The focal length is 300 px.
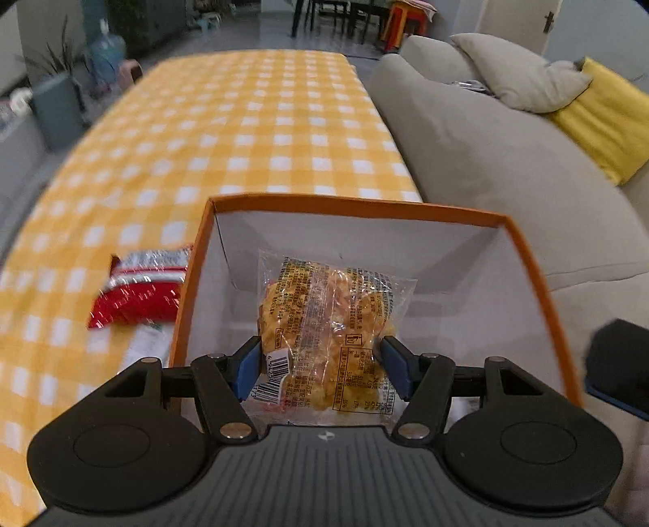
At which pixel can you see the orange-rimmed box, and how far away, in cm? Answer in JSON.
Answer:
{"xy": [357, 205], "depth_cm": 18.8}

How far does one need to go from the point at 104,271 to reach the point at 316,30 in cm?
373.7

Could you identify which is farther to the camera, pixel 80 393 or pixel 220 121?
pixel 220 121

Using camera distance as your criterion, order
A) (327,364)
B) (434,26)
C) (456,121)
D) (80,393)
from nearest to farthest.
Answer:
1. (327,364)
2. (80,393)
3. (456,121)
4. (434,26)

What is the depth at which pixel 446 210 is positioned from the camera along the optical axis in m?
0.19

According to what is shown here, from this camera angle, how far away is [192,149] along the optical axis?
0.39 metres

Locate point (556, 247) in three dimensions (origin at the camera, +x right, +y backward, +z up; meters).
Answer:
(0.368, -0.378, 0.034)

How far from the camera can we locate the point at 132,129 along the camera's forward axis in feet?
1.40

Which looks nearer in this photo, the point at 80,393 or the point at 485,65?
the point at 80,393

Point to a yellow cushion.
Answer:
[604,122]

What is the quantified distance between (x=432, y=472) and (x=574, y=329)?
42.1 cm

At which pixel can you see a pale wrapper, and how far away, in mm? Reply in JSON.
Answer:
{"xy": [144, 347], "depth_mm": 215}

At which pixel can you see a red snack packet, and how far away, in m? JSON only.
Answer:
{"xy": [138, 296], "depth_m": 0.215}

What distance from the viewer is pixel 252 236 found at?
0.670ft

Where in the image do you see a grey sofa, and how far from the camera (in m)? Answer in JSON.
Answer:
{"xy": [507, 170], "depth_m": 0.478}

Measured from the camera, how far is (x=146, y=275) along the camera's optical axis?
0.748 ft

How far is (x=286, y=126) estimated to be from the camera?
442 mm

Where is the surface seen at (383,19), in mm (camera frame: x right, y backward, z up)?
(581, -2215, 2488)

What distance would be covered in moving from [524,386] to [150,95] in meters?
0.77

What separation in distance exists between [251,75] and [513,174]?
1.977 feet

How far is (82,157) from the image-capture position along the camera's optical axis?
37.7 cm

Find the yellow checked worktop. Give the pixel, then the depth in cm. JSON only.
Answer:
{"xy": [252, 122], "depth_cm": 44.3}

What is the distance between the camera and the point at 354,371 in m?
0.14
